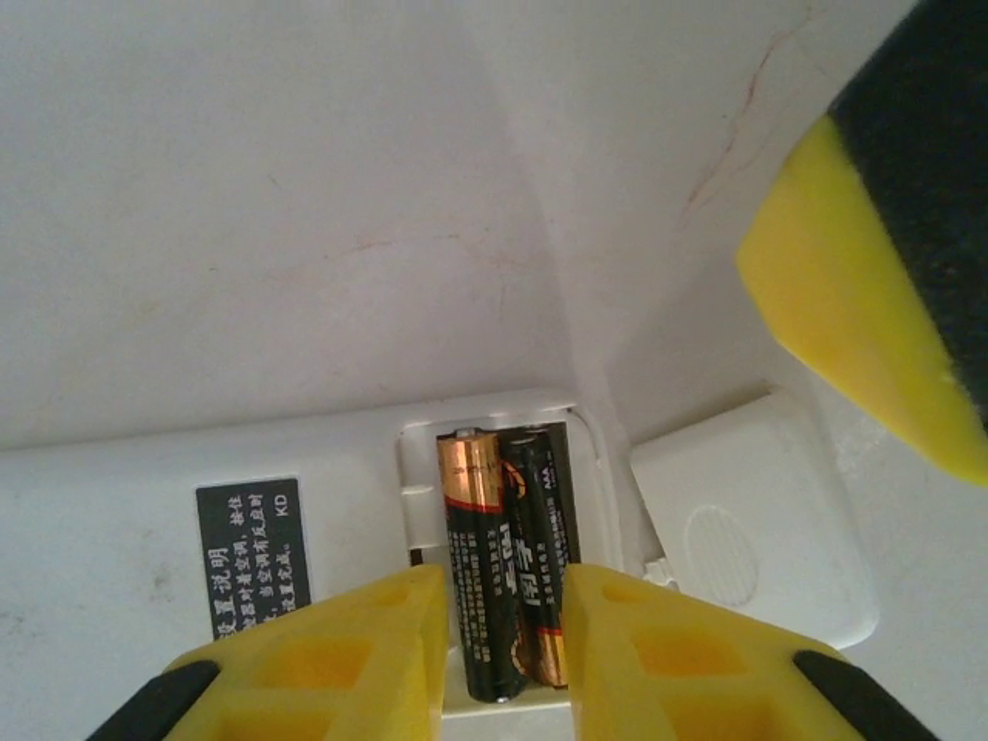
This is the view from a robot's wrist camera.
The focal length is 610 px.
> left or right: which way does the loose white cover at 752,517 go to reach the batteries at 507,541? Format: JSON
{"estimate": "left"}
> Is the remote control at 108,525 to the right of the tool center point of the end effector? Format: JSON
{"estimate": false}
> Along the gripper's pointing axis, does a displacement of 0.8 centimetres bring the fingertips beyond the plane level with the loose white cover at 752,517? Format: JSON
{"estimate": false}
